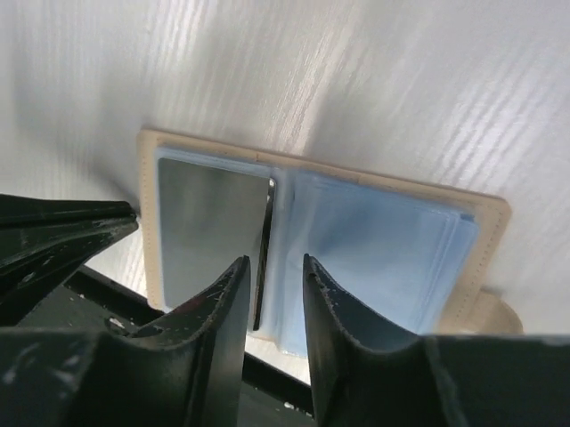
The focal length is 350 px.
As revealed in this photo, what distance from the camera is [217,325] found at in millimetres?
78

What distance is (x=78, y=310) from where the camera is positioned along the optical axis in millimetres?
229

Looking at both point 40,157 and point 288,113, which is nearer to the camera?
point 288,113

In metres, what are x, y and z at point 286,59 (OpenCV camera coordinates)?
(0.001, -0.059, 0.130)

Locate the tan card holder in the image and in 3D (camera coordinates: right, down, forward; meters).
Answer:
(484, 233), at (0.078, 0.007, 0.136)

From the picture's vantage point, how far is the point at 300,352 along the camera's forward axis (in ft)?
0.618

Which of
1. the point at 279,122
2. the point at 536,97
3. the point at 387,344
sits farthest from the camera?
the point at 279,122

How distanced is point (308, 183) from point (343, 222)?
0.022m

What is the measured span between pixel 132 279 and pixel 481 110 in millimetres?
195

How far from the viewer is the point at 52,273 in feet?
0.533

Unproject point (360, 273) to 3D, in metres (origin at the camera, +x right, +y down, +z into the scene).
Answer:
(0.033, 0.025, 0.154)

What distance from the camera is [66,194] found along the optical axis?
191 millimetres

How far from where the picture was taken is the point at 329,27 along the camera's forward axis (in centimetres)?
12.2

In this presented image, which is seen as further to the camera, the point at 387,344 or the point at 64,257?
the point at 64,257

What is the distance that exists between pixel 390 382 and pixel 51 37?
0.623 feet

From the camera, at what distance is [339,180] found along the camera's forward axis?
0.140 m

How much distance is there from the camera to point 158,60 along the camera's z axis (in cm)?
14.4

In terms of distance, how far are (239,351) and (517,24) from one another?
0.435ft
